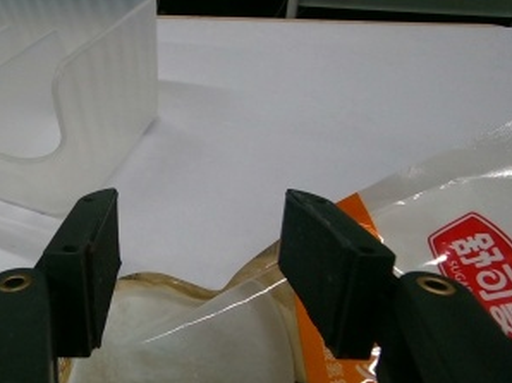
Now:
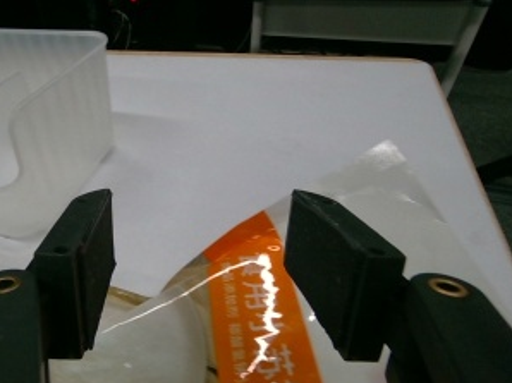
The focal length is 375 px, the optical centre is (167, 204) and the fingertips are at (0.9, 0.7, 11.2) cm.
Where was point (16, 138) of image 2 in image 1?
[59, 102]
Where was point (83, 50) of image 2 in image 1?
[126, 7]
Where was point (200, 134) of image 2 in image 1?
[252, 106]
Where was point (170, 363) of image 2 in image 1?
[250, 375]
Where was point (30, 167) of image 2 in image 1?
[72, 136]
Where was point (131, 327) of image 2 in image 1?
[201, 328]
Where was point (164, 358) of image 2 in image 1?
[242, 368]
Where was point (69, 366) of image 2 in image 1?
[128, 373]
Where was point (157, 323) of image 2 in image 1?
[231, 325]
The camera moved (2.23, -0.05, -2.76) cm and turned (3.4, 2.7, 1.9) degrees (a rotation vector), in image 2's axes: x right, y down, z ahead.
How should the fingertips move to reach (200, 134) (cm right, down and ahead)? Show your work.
Match in image 1: (252, 106)
Lens distortion: small
With the camera's turn undone = (252, 106) rotated by (-3.4, -2.7, -1.9) degrees = (230, 128)
Disparity in x = 230 - 200 = 30 px
Pixels from centre = 230 - 167 = 63 px
Depth = (focal length * move right - pixels from centre * move ahead) / disparity = (375 * 2.23 - 63 * (-2.76)) / 30 = (836.25 - (-173.88)) / 30 = 1010.13 / 30 = 33.7 cm
Right of the camera = (x - centre x) * depth / focal length = (200 - 167) * 33.7 / 375 = 3.0 cm
Down from the camera = (y - centre y) * depth / focal length = (134 - 204) * 33.7 / 375 = -6.3 cm
Offset = (right, down, depth) - fingertips = (3.0, -6.3, 33.7) - (0.9, 0.7, 11.2) = (2.1, -7.0, 22.5) cm
Between the fingers? no
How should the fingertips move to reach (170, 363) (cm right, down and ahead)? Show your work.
Match in image 1: (250, 375)
Lens distortion: small
With the camera's turn undone = (250, 375) rotated by (-3.4, -2.7, -1.9) degrees = (240, 398)
Disparity in x = 240 - 170 = 70 px
Pixels from centre = 240 - 167 = 73 px
Depth = (focal length * move right - pixels from centre * move ahead) / disparity = (375 * 2.23 - 73 * (-2.76)) / 70 = (836.25 - (-201.48)) / 70 = 1037.73 / 70 = 14.8 cm
Right of the camera = (x - centre x) * depth / focal length = (170 - 167) * 14.8 / 375 = 0.1 cm
Down from the camera = (y - centre y) * depth / focal length = (363 - 204) * 14.8 / 375 = 6.3 cm
Offset = (right, down, depth) - fingertips = (0.1, 6.3, 14.8) - (0.9, 0.7, 11.2) = (-0.8, 5.6, 3.6) cm
Between the fingers? no
